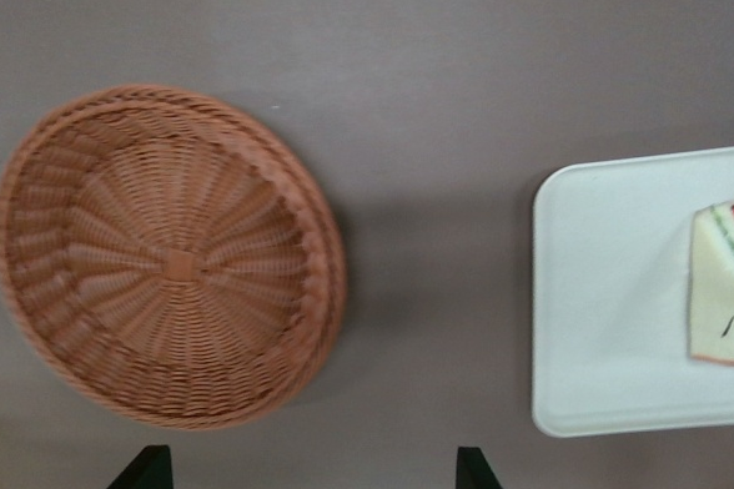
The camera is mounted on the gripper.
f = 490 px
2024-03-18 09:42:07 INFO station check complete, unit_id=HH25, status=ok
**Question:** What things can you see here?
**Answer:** There is a round woven basket, a white tray with what looks like a sandwich on it, and two dark gripper tips.

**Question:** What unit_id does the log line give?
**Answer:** The unit_id is HH25.

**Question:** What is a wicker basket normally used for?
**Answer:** It is normally used for holding or carrying things such as bread or fruit.

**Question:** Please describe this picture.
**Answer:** Seen from above, a round brown wicker basket sits on the left of a grey surface, with a white tray holding a pale, sandwich-like item at the right edge and two dark gripper tips at the bottom.

**Question:** Measured only along the gripper's pointing direction, how far away from the fingertips is the tray at [601, 306] (cm)?
**Answer:** 28.3 centimeters.

**Question:** Horizontal alignment with the tray at [601, 306] requires moving which way, left or right?
**Answer:** Right.

